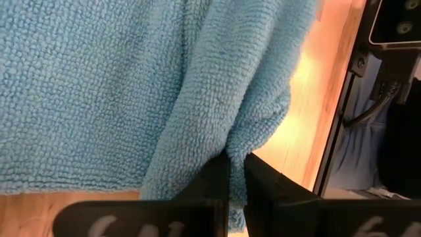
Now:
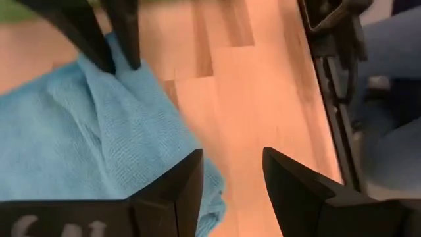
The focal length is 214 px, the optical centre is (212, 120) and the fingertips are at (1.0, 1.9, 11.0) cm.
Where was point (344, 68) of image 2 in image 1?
[372, 98]
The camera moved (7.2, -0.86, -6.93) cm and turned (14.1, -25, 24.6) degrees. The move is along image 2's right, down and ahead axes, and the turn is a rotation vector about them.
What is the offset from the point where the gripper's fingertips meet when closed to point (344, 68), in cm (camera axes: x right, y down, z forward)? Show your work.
Match in image 1: (372, 98)
Lens distortion: small
Corrected for the turn = (372, 98) rotated by (-14.1, 25, -24.6) degrees = (554, 24)
Parallax in x = 554 - 344 = 210 px
Pixels from centre = 554 - 212 = 342 px
Depth = (focal length * move right - pixels from centre * move ahead) / parallax = (214 * 7.2 - 342 * (-6.93)) / 210 = (1540.8 - (-2370.06)) / 210 = 3910.86 / 210 = 18.6 cm
Right of the camera ~ 11.6 cm
Down from the camera ~ -4.6 cm
From the fingertips = (right, down, depth) - fingertips = (11.6, -4.6, 18.6) - (1.0, 1.9, 11.0) = (10.6, -6.5, 7.6) cm
Between the fingers? no
